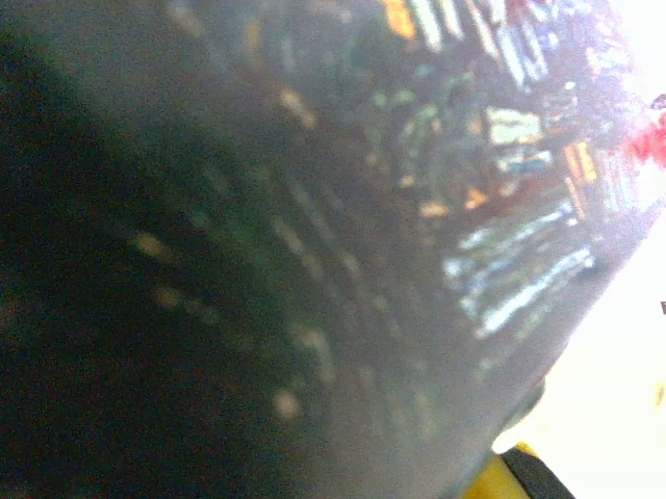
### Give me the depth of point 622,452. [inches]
The distance from the camera to point 622,452 is 10 inches.

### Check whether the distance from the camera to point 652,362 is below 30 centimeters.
no

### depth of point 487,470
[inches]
From where the picture was taken, point 487,470 is about 2 inches away.

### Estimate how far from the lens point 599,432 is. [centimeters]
In camera coordinates, point 599,432 has a depth of 25 centimeters.

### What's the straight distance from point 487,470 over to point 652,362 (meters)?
Measured in 3D, the distance from point 487,470 to point 652,362 is 0.40 meters.

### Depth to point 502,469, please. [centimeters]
Along the camera's viewing axis, point 502,469 is 6 centimeters out.

